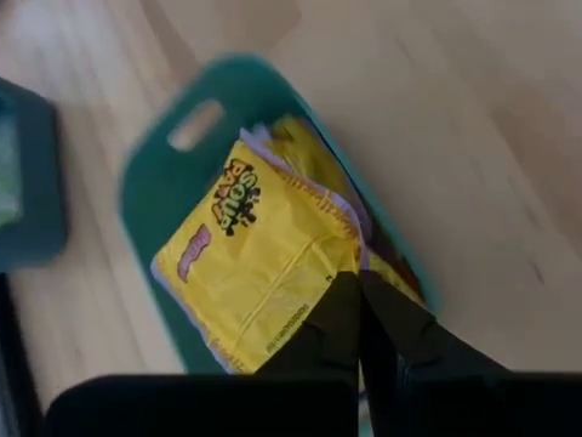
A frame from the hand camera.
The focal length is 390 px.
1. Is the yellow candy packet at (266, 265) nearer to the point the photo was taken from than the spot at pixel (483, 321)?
yes
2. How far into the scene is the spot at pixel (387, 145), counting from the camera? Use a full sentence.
Looking through the camera, the spot at pixel (387, 145) is about 188 millimetres away.
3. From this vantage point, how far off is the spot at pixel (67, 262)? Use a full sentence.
The distance between the lens and the spot at pixel (67, 262) is 318 millimetres.
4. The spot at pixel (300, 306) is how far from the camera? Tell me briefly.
The depth at the spot at pixel (300, 306) is 115 millimetres.
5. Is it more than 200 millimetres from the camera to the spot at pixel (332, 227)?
no
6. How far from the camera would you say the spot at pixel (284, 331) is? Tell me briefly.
The depth at the spot at pixel (284, 331) is 117 millimetres.
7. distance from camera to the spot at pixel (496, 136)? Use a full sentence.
The estimated depth of the spot at pixel (496, 136) from the camera is 163 millimetres.
